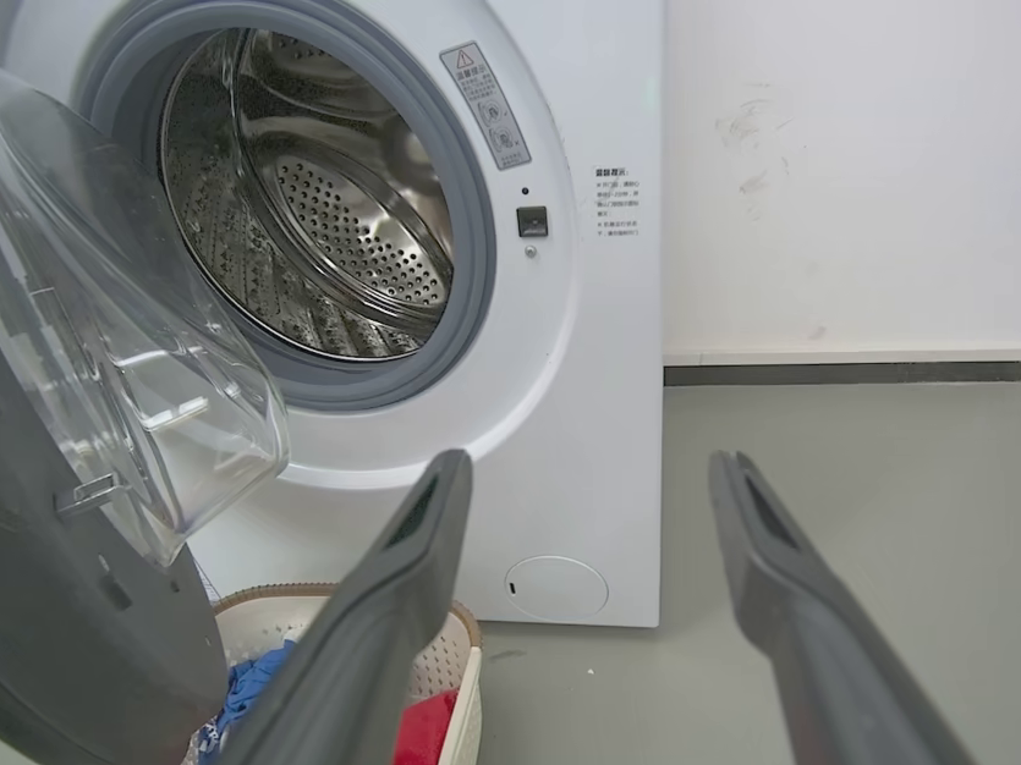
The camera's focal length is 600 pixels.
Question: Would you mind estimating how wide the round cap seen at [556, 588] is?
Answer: 112 mm

